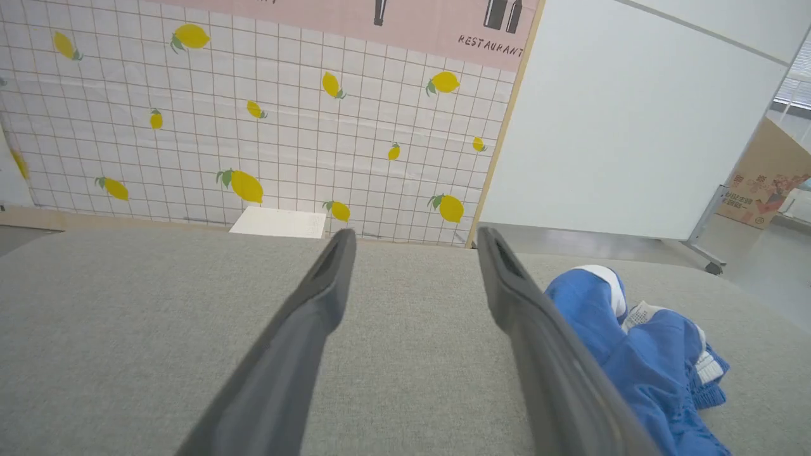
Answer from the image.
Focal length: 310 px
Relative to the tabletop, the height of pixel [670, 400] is 5.5 cm.
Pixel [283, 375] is 15.9 cm above the tabletop.
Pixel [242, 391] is 16.1 cm above the tabletop.
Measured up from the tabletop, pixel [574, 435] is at 16.6 cm.
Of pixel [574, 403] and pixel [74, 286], pixel [574, 403] is higher.
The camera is 21.7 cm above the tabletop.
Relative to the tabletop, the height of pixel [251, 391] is 16.1 cm.
